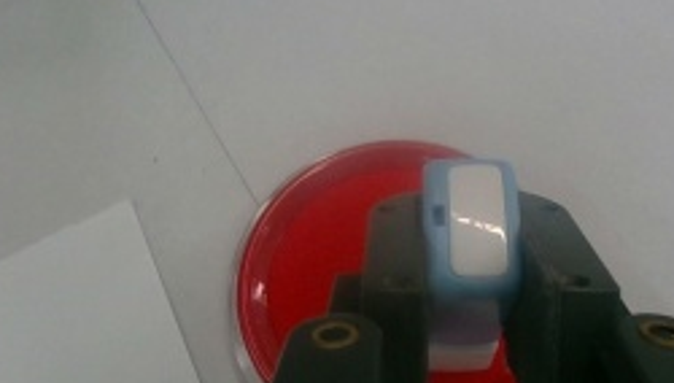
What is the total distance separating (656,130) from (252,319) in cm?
12.8

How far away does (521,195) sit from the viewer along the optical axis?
0.321ft

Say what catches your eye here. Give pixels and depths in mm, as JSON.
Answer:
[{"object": "red dish", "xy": [305, 257], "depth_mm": 141}, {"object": "blue-and-white block", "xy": [470, 233], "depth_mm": 88}]

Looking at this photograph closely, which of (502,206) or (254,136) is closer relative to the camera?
(502,206)

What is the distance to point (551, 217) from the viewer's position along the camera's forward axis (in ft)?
0.298

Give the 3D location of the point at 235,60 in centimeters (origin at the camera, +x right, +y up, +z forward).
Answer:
(-3.1, 4.1, 19.0)

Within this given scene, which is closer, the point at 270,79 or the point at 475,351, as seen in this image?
the point at 475,351

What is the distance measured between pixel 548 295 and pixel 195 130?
0.130 meters

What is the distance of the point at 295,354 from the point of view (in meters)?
0.068

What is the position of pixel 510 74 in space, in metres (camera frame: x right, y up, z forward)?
(0.055, 0.037, 0.180)

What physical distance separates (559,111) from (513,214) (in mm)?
96

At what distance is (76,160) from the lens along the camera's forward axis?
176mm

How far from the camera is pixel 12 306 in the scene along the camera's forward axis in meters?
0.155

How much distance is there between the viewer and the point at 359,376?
6.3 cm

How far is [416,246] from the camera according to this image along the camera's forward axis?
0.086 metres

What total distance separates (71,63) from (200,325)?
99 millimetres

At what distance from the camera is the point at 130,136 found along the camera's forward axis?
0.179 metres

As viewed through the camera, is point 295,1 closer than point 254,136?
No
